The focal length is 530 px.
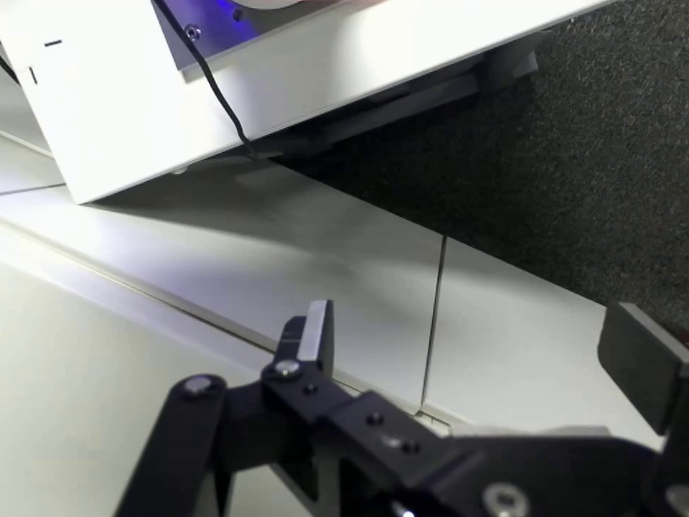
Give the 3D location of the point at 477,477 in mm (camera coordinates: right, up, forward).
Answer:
(19, -32, 76)

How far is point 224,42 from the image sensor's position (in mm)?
490

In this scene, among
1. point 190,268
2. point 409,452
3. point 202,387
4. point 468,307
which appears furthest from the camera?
point 468,307

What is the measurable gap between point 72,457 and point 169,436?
0.427 m

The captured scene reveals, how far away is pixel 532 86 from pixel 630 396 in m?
1.148

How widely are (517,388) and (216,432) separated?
51.2cm

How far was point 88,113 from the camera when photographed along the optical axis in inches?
21.24

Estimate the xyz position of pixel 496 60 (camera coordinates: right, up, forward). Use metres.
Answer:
(0.310, 0.403, 1.055)

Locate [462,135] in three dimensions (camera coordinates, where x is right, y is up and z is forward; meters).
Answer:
(0.276, 0.287, 1.210)

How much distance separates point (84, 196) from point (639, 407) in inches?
22.07

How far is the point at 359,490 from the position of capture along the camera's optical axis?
3.96 inches

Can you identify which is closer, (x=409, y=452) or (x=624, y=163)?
(x=409, y=452)

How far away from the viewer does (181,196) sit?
734mm

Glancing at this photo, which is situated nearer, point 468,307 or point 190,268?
point 190,268

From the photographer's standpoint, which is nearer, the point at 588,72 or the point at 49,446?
the point at 49,446

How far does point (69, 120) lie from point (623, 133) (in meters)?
1.088

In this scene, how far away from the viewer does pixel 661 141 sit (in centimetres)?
112.9

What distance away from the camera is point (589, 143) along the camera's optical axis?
1162 mm

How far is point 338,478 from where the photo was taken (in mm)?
98

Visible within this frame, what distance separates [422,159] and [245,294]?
2.705ft

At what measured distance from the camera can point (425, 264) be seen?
0.879 metres

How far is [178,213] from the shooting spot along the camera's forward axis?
26.07 inches

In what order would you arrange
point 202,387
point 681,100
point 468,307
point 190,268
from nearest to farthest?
point 202,387
point 190,268
point 468,307
point 681,100
